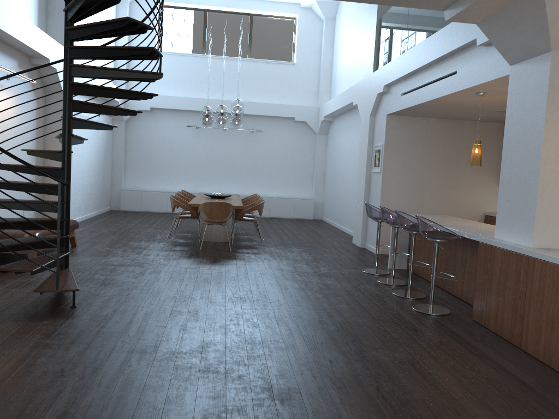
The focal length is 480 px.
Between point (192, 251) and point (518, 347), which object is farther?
point (192, 251)

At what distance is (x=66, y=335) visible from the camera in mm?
3847

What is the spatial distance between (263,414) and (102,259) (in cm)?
480

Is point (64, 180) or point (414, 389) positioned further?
point (64, 180)

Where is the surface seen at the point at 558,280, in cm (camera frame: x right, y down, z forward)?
(213, 54, 370)

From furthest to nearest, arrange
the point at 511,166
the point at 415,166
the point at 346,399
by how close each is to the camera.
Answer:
the point at 415,166, the point at 511,166, the point at 346,399

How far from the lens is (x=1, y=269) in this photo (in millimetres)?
4419

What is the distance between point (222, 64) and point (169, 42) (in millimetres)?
1738

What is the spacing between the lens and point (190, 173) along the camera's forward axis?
1437 centimetres

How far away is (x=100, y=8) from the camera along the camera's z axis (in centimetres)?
485

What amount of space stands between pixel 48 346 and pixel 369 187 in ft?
22.5

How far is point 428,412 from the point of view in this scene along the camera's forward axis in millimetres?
2922

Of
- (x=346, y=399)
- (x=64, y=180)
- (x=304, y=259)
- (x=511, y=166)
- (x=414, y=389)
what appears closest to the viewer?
(x=346, y=399)

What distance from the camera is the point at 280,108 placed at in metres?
14.2

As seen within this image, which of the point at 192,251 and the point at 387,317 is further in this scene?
the point at 192,251

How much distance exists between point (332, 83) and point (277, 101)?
170 centimetres

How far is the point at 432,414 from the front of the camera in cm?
290

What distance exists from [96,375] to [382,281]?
163 inches

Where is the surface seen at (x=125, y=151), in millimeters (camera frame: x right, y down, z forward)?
(-4479, -1679, 14109)

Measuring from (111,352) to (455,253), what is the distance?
416 cm

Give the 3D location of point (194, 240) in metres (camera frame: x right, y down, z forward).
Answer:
(-1.60, 0.59, 9.08)

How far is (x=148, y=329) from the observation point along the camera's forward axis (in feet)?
13.4

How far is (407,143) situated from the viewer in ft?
28.4
